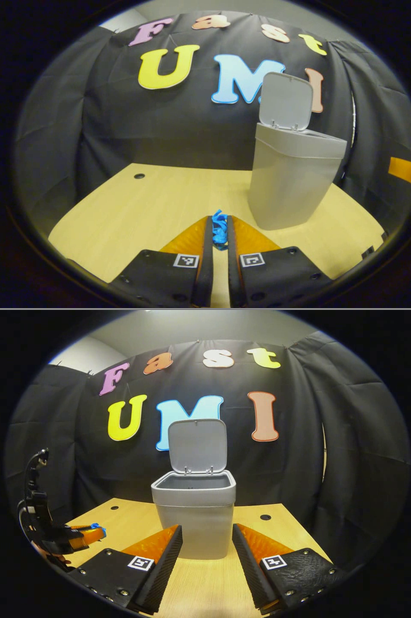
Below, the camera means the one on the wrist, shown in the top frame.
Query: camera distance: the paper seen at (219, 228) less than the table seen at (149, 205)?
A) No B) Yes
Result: B
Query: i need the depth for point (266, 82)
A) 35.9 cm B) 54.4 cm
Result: A
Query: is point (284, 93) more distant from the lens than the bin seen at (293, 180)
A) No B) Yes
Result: B
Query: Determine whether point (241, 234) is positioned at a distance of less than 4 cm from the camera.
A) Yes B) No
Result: B
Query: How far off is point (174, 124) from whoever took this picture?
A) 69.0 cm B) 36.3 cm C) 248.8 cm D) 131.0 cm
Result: A
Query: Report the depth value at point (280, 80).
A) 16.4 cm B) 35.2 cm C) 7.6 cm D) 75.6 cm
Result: B
